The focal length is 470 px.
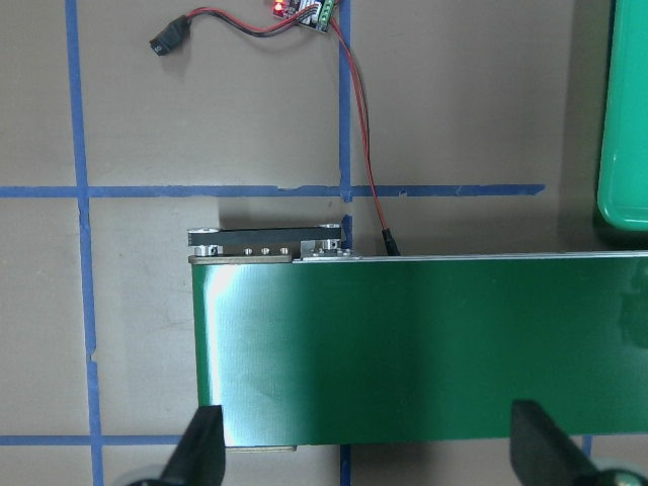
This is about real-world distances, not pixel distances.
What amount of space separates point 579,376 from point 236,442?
0.933 feet

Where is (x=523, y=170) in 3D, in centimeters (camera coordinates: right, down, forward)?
(18.2, -6.7, 43.7)

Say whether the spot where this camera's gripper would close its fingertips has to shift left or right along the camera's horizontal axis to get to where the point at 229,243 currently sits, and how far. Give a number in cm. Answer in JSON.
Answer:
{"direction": "left", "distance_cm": 9.0}

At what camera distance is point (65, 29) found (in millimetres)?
411

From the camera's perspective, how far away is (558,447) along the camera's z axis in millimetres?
116

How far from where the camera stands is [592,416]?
386mm

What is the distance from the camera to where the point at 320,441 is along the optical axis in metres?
0.381

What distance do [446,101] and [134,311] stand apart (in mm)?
349

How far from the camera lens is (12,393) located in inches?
17.62

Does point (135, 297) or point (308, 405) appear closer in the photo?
point (308, 405)

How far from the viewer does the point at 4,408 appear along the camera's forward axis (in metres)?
0.449

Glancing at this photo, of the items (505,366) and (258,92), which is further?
(258,92)

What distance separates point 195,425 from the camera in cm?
13.0

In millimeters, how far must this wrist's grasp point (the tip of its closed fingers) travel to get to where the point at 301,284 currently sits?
211

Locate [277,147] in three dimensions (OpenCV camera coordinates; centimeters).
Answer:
(-4.6, -8.7, 42.8)

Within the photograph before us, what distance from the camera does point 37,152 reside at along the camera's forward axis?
0.423 meters

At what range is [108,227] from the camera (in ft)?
1.417

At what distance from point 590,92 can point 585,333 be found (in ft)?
0.724

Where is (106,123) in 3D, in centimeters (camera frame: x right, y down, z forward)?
(-20.0, -10.7, 42.2)

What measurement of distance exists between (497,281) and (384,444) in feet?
0.680

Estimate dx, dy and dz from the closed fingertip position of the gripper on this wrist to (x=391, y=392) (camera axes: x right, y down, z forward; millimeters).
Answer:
(39, 63, 218)

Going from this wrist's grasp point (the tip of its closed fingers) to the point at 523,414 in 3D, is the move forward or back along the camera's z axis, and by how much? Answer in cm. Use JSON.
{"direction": "back", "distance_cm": 2.5}

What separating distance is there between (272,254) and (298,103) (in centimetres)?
14.6

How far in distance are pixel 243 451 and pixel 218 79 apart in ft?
1.047

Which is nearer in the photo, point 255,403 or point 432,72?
point 255,403
